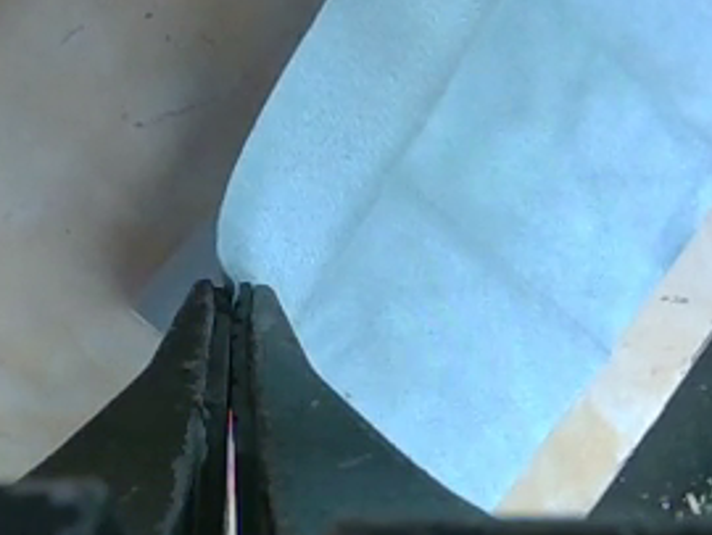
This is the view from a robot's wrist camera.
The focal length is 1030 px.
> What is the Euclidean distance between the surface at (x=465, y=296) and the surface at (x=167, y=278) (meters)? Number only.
0.055
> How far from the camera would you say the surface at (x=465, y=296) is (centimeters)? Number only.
19.3
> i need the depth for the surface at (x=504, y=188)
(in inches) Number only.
7.7
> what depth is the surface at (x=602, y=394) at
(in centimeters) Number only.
20.5
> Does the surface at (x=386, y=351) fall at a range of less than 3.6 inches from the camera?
no
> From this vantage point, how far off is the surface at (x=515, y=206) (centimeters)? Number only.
19.6
